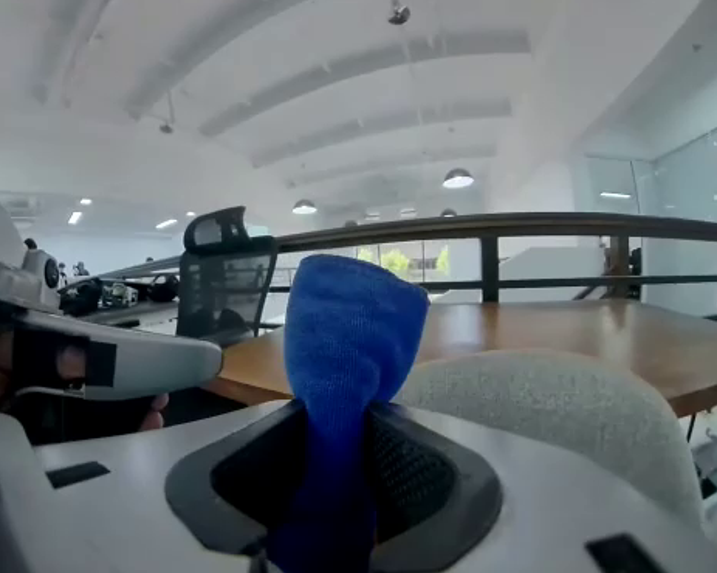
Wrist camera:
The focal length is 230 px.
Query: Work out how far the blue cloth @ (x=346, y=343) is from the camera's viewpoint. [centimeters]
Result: Depth: 10.3 centimeters.
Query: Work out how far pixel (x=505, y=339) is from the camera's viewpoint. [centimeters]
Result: Depth: 36.6 centimeters.
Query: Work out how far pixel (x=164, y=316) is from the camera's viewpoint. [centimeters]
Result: Depth: 83.1 centimeters.
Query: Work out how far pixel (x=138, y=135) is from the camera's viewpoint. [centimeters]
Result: Depth: 243.6 centimeters.
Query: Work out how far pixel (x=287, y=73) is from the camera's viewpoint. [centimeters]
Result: Depth: 250.2 centimeters.
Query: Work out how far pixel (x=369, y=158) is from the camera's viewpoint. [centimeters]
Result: Depth: 479.7 centimeters.
